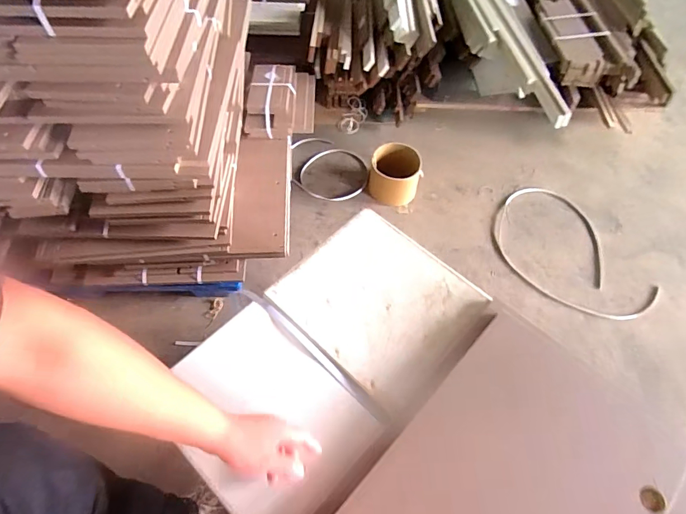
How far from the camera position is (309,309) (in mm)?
786

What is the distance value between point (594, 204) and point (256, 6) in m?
1.793

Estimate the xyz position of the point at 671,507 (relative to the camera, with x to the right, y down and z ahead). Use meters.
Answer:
(0.480, 0.365, 0.615)

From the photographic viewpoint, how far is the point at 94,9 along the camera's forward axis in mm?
756

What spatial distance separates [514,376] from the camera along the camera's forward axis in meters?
0.742

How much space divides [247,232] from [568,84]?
1693 millimetres

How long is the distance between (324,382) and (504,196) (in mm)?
1493

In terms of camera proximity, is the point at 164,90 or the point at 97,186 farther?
the point at 97,186

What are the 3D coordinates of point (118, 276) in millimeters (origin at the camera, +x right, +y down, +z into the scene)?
(-750, 65, 1408)

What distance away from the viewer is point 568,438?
691 mm

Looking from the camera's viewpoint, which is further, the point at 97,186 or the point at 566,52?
the point at 566,52

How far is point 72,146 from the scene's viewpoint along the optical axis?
98.6 cm

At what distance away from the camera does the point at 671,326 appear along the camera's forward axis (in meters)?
1.604

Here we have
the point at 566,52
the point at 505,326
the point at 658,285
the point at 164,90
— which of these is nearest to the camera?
the point at 505,326

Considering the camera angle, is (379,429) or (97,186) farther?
(97,186)

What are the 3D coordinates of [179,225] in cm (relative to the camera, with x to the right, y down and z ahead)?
(-49.2, -9.5, 126.7)

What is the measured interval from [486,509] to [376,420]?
0.777 feet

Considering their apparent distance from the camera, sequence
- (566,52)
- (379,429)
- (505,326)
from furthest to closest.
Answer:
(566,52) → (505,326) → (379,429)

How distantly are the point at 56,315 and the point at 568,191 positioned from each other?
217.1cm

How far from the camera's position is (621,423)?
0.667m

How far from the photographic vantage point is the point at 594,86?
6.608 ft

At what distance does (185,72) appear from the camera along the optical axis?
107.5cm

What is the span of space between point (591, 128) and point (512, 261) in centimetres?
94.1
